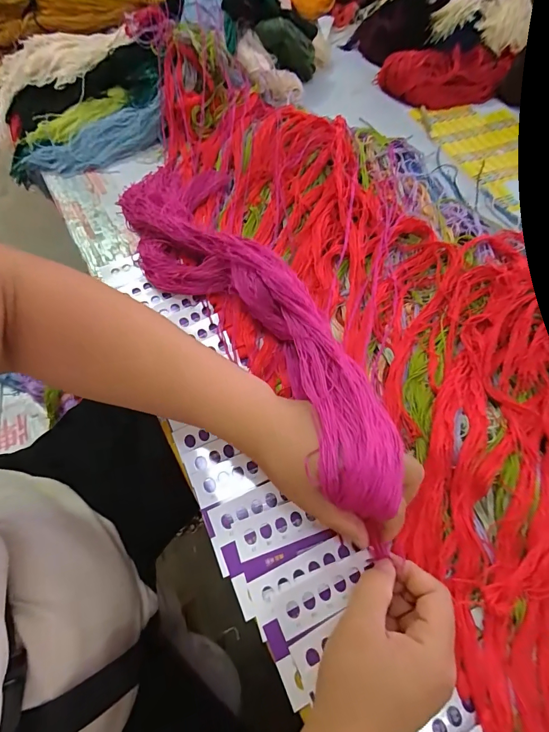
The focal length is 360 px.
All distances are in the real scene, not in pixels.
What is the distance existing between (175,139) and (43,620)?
56.9 centimetres

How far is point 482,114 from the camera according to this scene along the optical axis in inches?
23.06

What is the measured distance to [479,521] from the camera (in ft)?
0.98

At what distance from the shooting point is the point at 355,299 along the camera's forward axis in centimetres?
38.2

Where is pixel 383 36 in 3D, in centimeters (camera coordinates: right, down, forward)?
(19.3, -58.2, 64.4)

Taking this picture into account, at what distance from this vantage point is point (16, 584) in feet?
0.85

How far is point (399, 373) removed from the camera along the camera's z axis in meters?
0.34

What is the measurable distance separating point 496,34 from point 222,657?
104.2 cm

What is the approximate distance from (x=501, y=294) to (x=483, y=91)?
43.2cm

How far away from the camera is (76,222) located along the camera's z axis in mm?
462

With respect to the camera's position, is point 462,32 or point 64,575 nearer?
point 64,575

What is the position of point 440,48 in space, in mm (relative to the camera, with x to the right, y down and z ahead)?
(269, -513, 590)

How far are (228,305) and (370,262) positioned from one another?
163 millimetres

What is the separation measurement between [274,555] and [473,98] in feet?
2.38

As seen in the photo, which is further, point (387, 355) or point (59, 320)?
point (387, 355)

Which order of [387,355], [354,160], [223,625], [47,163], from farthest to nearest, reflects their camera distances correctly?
[223,625], [47,163], [354,160], [387,355]

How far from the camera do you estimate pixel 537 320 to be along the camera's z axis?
355 mm

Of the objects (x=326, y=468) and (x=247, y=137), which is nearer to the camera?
(x=326, y=468)

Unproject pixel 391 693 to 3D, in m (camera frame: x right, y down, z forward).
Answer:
(0.066, 0.183, 0.204)

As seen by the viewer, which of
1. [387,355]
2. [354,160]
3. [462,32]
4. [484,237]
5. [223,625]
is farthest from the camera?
[223,625]

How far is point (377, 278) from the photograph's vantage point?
39.1 cm

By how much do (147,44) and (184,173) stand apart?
21.0 centimetres

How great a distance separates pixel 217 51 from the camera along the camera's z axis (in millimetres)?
513
